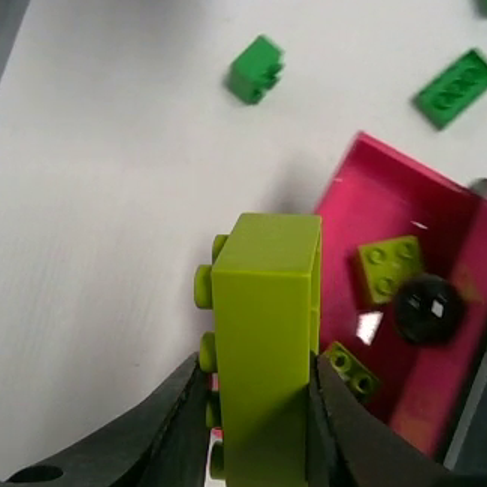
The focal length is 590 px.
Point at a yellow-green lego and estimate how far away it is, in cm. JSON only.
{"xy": [262, 280], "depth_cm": 11.7}
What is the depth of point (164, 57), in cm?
40.6
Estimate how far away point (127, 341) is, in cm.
36.7
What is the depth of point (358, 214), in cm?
32.7
